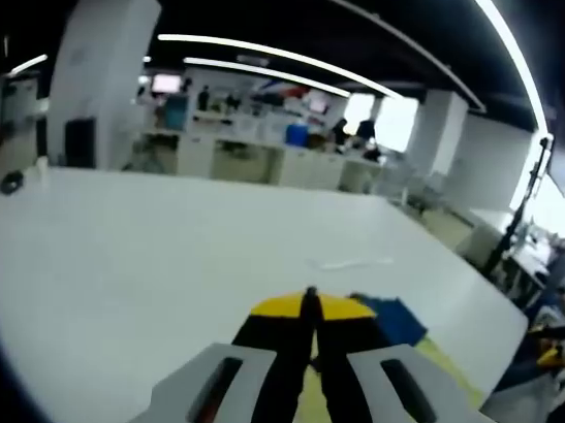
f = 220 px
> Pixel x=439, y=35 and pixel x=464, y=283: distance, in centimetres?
314.9
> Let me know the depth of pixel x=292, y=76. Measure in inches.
220.4
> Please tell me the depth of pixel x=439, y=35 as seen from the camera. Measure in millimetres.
1620
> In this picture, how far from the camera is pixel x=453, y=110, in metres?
2.974
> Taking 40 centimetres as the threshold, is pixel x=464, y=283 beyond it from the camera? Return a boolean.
true
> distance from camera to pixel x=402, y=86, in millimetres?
4048
